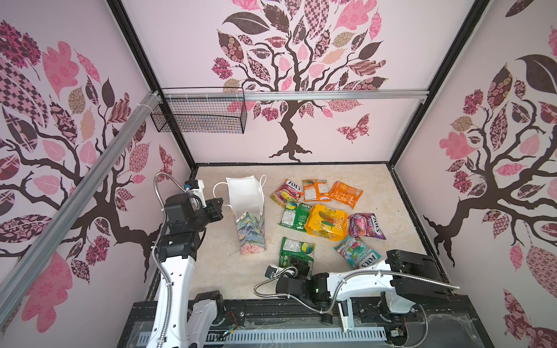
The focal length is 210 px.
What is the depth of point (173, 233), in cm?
53.5
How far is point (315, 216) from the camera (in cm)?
94.8
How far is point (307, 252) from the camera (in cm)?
87.2
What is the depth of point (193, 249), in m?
0.506
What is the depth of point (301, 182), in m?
1.152
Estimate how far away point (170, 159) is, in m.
1.041
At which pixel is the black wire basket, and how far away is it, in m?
(218, 113), 0.810 m
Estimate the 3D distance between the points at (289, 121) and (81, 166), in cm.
81.7
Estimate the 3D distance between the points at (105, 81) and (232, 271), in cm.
79.0
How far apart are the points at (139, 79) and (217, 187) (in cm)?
55.5
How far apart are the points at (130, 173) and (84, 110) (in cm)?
24.7
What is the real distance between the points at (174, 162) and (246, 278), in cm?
67.6
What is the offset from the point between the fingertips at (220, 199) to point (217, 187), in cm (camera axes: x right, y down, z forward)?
-0.1, -4.3, -3.7
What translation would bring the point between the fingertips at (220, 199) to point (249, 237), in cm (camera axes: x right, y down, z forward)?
8.7, 15.3, 7.9
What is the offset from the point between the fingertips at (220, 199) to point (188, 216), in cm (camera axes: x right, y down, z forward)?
-2.5, 2.8, -19.4
